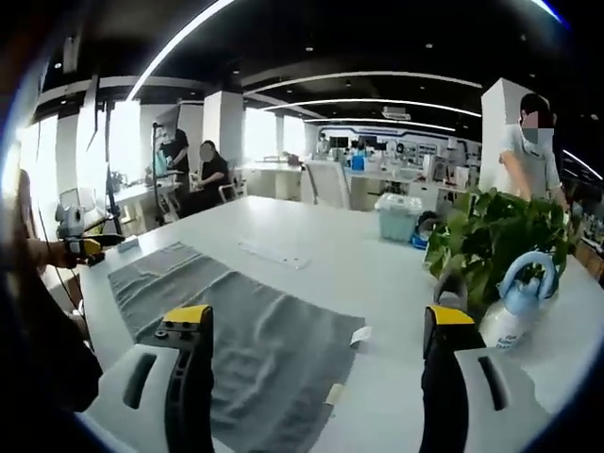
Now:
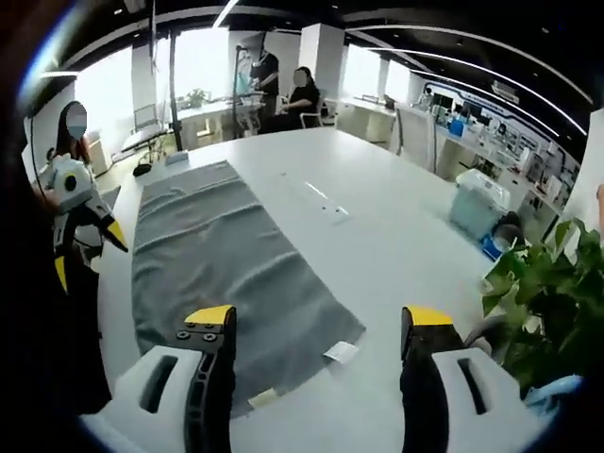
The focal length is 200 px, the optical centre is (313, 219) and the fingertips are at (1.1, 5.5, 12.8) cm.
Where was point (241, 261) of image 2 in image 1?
[249, 316]
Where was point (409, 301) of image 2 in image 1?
[385, 295]
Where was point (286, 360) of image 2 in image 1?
[331, 361]
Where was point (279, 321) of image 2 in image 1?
[309, 338]
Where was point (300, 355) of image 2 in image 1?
[337, 354]
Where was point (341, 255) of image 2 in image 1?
[319, 285]
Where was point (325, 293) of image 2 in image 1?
[325, 311]
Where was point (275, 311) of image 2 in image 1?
[301, 335]
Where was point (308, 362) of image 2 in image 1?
[345, 355]
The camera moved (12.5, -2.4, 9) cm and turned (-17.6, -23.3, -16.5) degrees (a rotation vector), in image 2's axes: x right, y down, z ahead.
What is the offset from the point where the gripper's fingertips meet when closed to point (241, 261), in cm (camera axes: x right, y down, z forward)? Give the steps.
Match in image 1: (249, 316)
Lens distortion: too large to triangulate
Estimated depth ~ 33.2 cm
Right of the camera ~ -12.8 cm
Down from the camera ~ 7.5 cm
From the fingertips = (right, down, depth) - fingertips = (-12.8, 7.5, 33.2) - (1.1, 5.5, 12.8) = (-13.9, 2.0, 20.4) cm
Between the fingers? no
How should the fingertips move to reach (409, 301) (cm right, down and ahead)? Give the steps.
Match in image 1: (385, 295)
Lens distortion: too large to triangulate
Estimated depth ~ 29.3 cm
Right of the camera ~ 16.4 cm
Down from the camera ~ 14.1 cm
From the fingertips = (right, down, depth) - fingertips = (16.4, 14.1, 29.3) - (1.1, 5.5, 12.8) = (15.3, 8.6, 16.5) cm
Between the fingers? no
